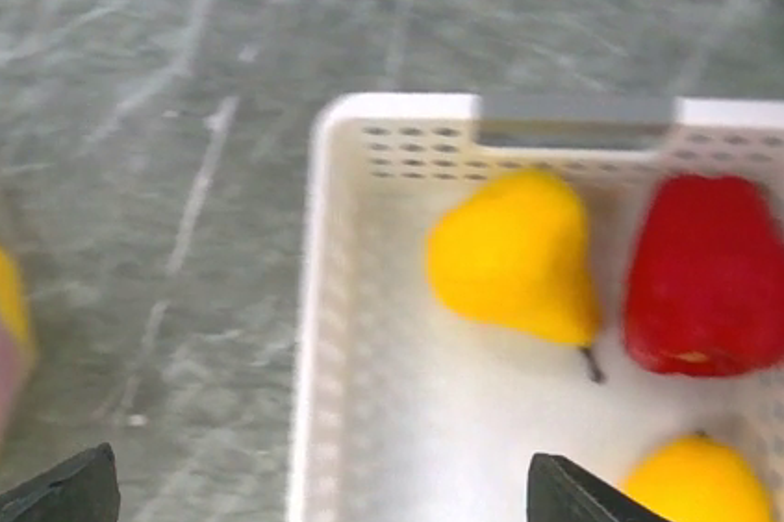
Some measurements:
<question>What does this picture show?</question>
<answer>A white plastic basket holding colorful toy-like produce sits on a gray marbled surface, with dark gripper tips at the bottom edge.</answer>
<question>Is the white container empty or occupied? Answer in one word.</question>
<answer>Occupied</answer>
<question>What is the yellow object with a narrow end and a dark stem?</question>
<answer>A pear</answer>
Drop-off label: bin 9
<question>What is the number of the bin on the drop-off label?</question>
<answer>The drop-off label says bin 9.</answer>
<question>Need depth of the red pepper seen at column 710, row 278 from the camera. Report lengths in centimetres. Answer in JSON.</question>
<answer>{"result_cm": 32.3}</answer>
